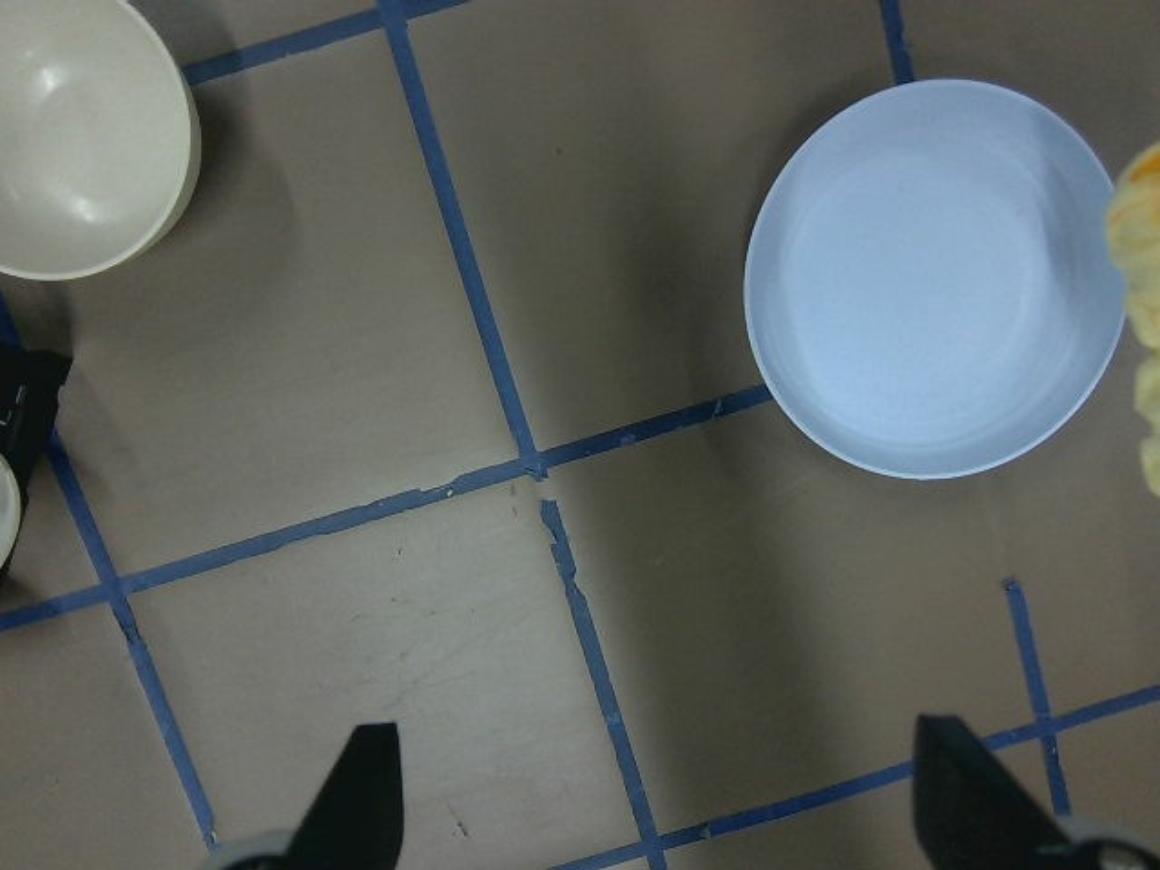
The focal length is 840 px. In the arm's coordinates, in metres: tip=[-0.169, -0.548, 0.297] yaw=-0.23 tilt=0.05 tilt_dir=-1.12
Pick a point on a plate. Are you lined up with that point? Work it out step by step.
Plate: pixel (936, 289)
Where the gripper would land: (590, 463)
Offset right in the picture ≈ 0.187 m
Offset up in the picture ≈ 0.092 m
Picture right, in the arm's axes = (cos(yaw), sin(yaw)) = (cos(-0.23), sin(-0.23)) = (0.974, -0.228)
Picture up, in the arm's axes = (-sin(yaw), cos(yaw)) = (0.228, 0.974)
Move = offset right × picture right + offset up × picture up = 0.187 × (0.974, -0.228) + 0.092 × (0.228, 0.974) = (0.203, 0.047) m
Target = tip + move = (-0.169, -0.548) + (0.203, 0.047) = (0.034, -0.501) m
Length of the move = √(0.203² + 0.047²) = 0.208 m
Lined up (within 0.02 m)? 0.208 ≥ 0.02, so no
